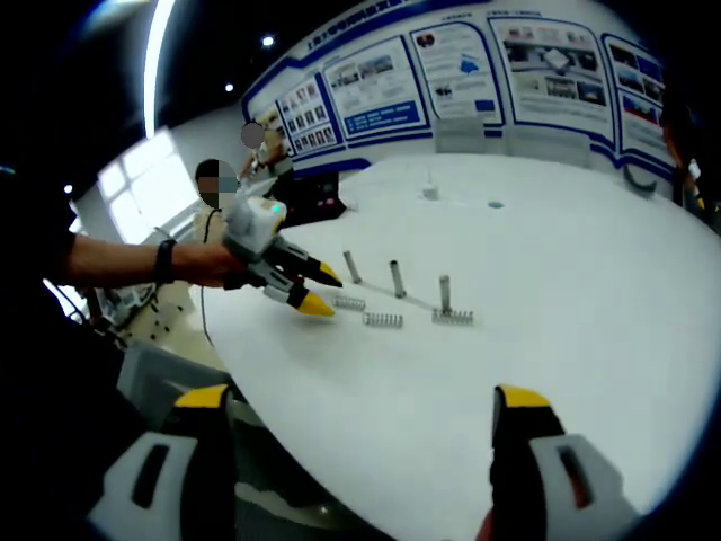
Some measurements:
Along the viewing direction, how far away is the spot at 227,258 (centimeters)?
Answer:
27.0 centimeters
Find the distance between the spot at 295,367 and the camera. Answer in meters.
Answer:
0.284 meters
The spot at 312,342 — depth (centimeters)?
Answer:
31.4 centimeters
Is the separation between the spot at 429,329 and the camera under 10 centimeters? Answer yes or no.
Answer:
no
